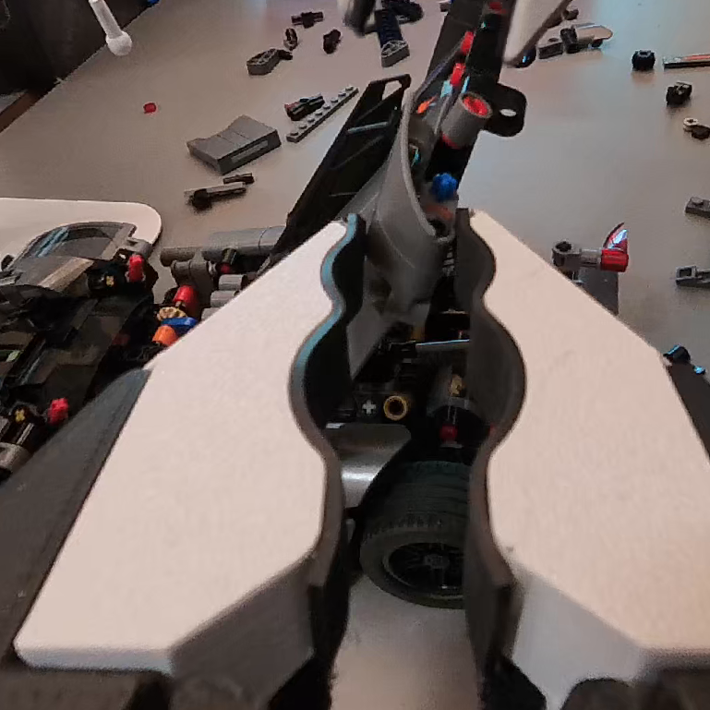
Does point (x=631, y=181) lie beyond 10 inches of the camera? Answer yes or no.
Yes.
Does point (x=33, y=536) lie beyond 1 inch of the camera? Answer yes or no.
Yes.
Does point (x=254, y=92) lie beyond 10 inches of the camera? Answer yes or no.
Yes.
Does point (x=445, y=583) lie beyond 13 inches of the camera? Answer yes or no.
No.
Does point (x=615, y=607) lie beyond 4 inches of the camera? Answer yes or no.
No.
